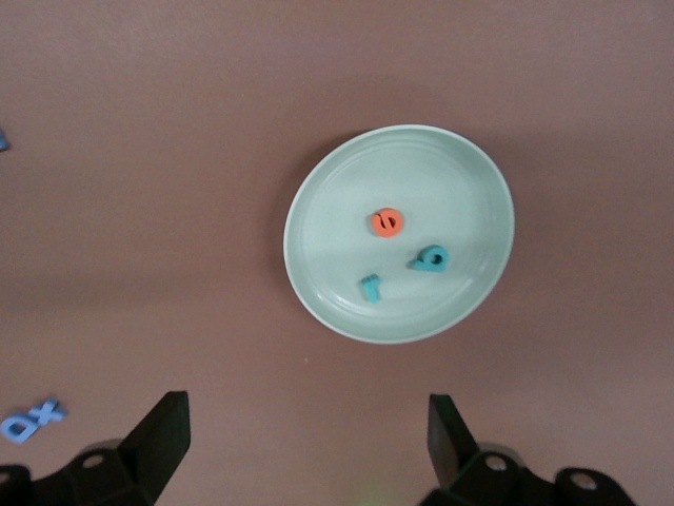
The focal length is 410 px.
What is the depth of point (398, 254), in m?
0.374
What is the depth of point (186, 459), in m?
0.457
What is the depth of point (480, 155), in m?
0.321
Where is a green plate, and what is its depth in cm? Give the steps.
Position in the image: (474, 179)
Endpoints: (315, 317), (482, 150)
Span in the image = √((482 - 315)² + (317 - 150)²) = 236 px
True span ≈ 19.8 cm
Distance = focal length × true span / span in the image = 410 × 19.8 / 236 = 34.4 cm
